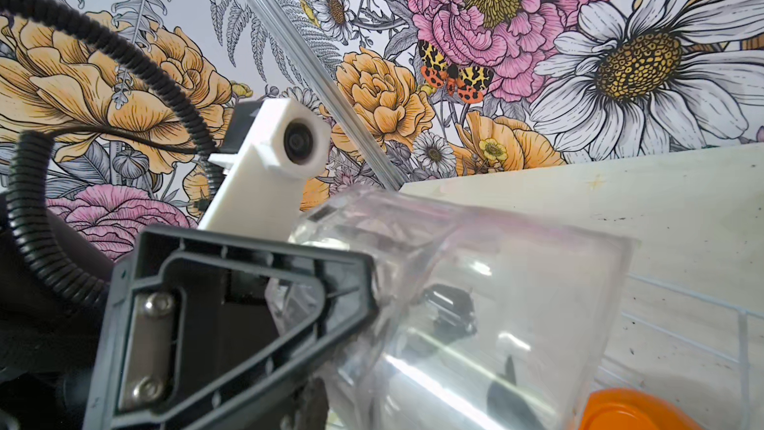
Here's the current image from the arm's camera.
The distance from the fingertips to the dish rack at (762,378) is 350mm.
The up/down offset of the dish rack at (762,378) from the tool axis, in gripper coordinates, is 150mm down.
